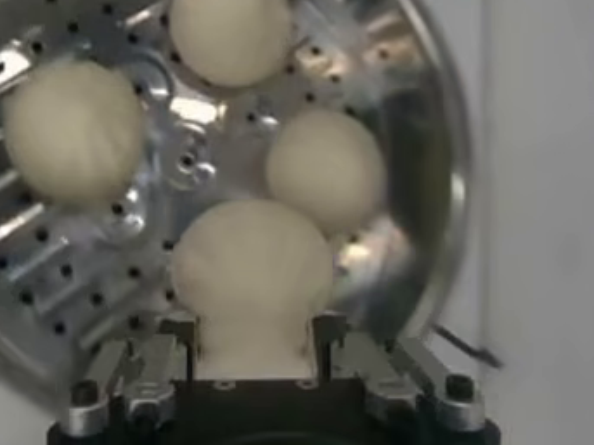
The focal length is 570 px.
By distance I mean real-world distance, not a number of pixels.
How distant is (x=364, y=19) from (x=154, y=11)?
129 millimetres

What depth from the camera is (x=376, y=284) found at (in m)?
0.345

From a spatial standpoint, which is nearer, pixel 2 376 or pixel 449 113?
pixel 2 376

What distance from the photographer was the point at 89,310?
11.91 inches

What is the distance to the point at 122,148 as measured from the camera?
28.8 centimetres

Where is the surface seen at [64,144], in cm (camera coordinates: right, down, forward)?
(-11.5, -3.9, 27.0)

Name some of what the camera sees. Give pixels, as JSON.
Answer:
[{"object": "held baozi", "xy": [251, 272]}]

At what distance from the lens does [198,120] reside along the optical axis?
0.344 meters

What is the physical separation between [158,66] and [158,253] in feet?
0.374

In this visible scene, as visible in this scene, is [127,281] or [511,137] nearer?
[127,281]

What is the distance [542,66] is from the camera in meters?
0.590

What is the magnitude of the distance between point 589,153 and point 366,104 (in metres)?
0.322

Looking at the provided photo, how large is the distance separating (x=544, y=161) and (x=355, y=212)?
322mm

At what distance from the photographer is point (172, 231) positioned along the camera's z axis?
32.8 centimetres

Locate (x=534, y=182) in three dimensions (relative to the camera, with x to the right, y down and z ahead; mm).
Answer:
(222, -39, 570)

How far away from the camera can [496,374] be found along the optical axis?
0.537 meters

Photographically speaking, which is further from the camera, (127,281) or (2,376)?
(127,281)

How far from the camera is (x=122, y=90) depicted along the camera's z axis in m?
0.291
